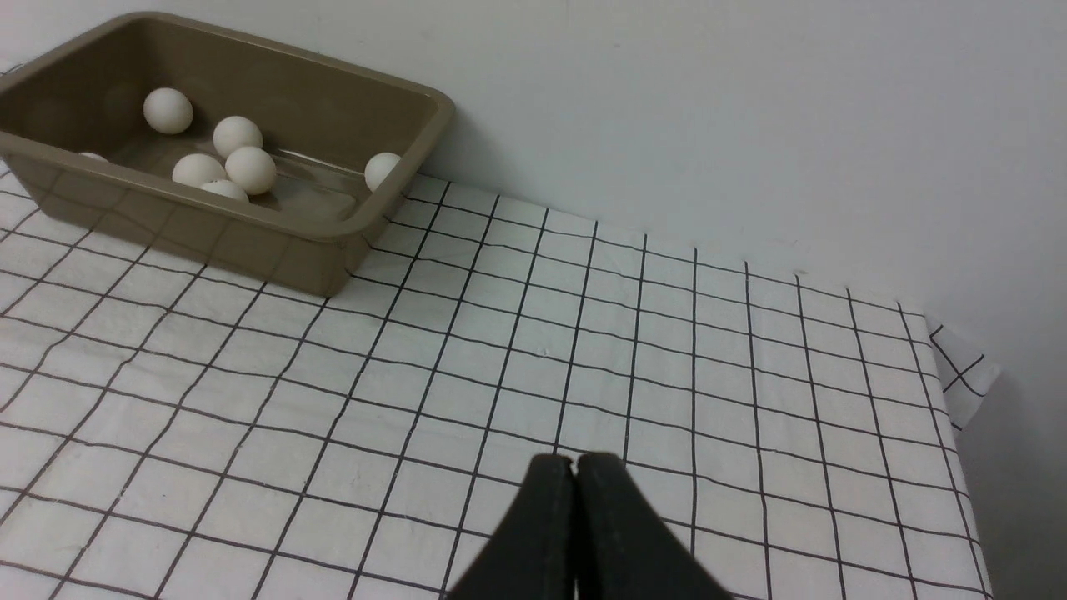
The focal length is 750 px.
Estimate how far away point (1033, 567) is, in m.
0.892
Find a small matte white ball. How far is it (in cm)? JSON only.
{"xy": [168, 109], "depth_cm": 67.3}
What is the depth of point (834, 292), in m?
0.693
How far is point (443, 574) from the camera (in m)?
0.432
